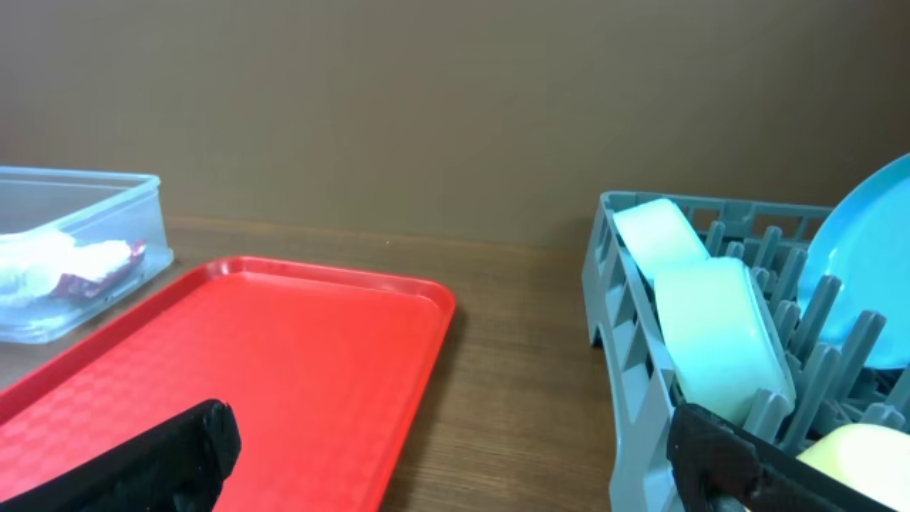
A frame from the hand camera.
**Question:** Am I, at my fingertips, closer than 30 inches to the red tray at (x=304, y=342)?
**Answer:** Yes.

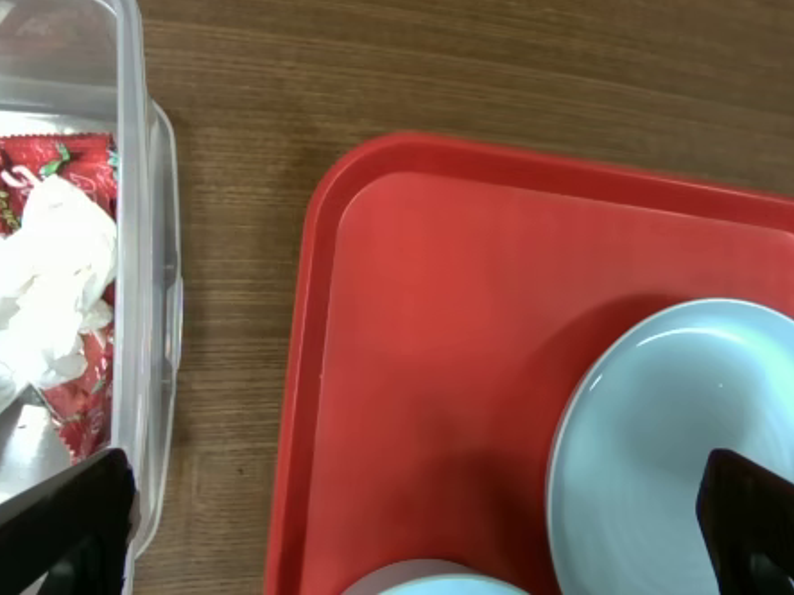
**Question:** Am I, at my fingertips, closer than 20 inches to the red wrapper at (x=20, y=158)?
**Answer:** Yes.

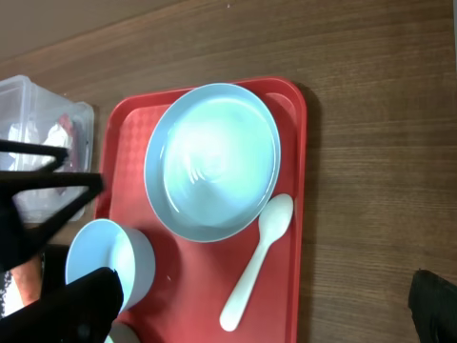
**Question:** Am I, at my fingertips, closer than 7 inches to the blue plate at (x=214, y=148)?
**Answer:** No.

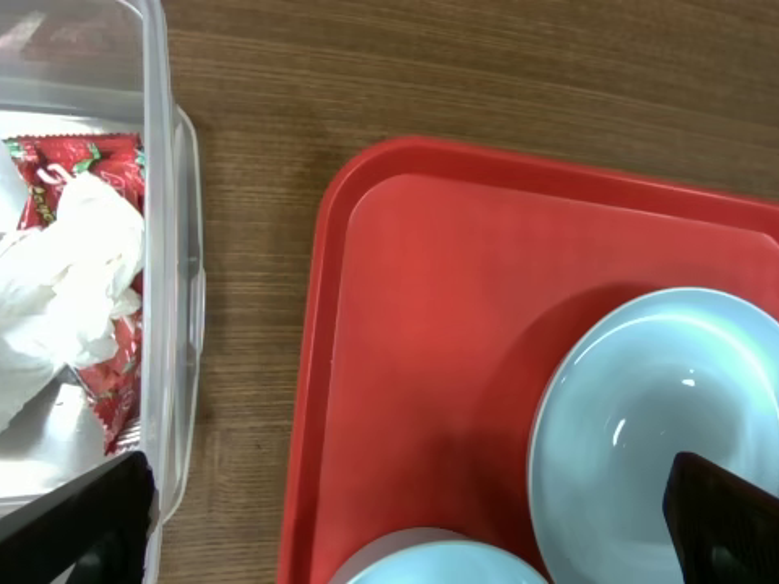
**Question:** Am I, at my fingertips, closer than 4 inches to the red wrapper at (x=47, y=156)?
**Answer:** No.

